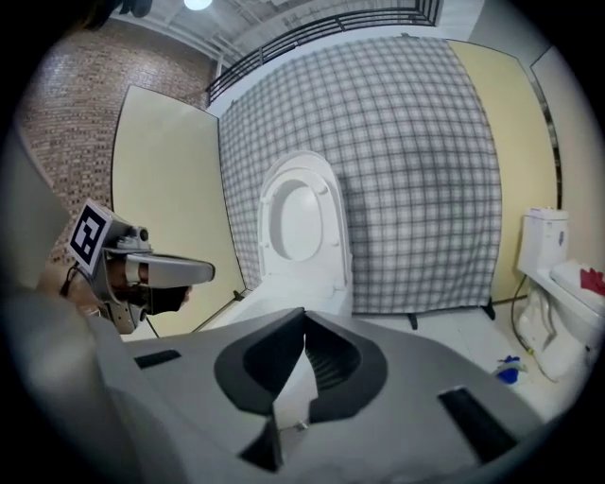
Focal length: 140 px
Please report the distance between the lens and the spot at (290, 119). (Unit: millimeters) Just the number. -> 682
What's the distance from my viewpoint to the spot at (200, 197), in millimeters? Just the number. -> 961
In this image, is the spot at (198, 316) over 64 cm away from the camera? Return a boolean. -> True
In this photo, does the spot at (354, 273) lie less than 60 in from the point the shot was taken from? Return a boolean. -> True
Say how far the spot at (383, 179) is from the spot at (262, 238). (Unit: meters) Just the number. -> 0.623
